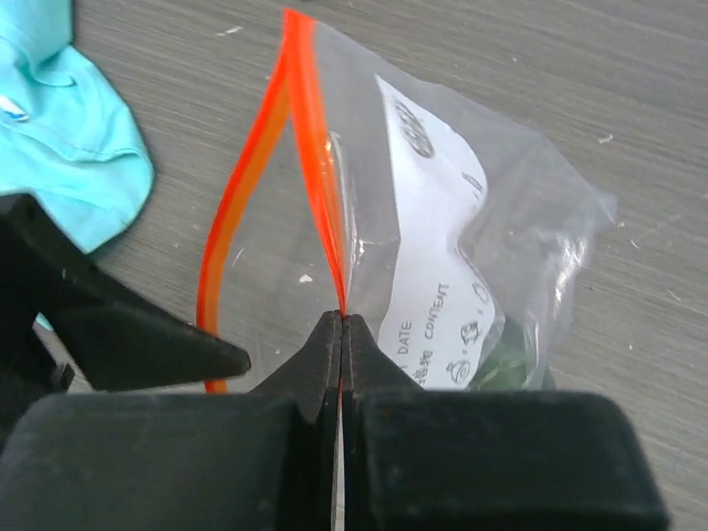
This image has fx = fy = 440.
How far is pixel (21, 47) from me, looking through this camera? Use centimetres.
about 37 centimetres
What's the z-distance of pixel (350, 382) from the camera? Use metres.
about 0.09 metres
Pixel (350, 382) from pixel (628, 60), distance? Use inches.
about 16 inches
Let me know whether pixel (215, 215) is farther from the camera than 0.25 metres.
yes
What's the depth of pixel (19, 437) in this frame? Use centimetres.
about 3 centimetres
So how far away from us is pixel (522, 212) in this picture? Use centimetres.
about 35 centimetres
